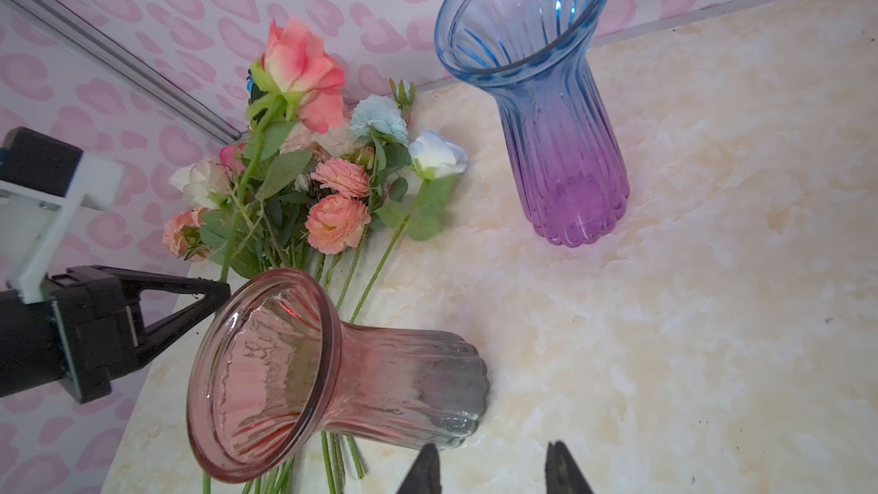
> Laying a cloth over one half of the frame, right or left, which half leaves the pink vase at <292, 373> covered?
Left
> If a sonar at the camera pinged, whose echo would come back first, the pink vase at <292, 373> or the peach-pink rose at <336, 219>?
The pink vase
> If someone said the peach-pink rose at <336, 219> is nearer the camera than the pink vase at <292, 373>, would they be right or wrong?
Wrong
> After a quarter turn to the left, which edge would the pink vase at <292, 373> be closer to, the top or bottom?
Bottom
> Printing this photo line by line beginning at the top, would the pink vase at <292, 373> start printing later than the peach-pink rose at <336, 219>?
Yes
